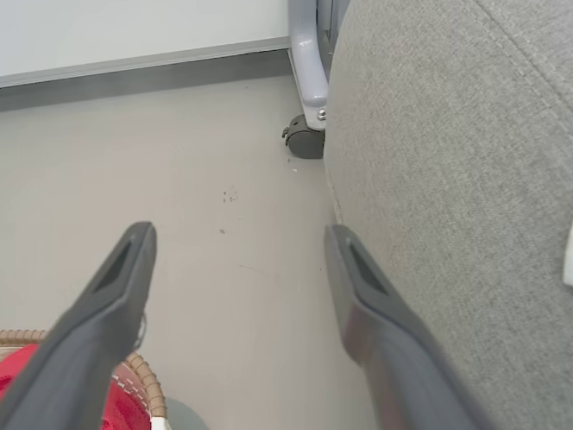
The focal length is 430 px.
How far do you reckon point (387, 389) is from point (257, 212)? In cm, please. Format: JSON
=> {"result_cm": 47.2}
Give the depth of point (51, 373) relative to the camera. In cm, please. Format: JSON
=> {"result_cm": 6.5}
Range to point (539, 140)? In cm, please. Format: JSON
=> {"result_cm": 16.3}
